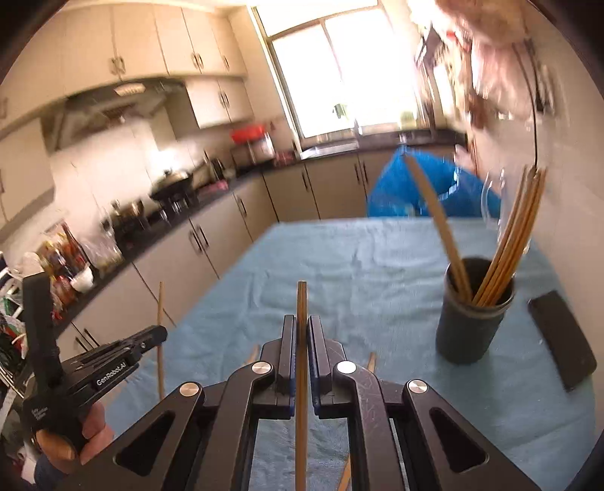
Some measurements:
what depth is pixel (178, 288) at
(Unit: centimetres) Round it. approximately 104 centimetres
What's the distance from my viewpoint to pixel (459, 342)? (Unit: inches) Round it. approximately 7 inches
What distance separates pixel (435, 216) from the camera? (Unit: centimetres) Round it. approximately 19 centimetres
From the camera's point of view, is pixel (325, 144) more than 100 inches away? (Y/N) N
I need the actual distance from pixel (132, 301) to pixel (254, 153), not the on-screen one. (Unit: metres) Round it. approximately 1.26 metres
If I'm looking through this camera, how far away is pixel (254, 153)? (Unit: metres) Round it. approximately 1.53 metres
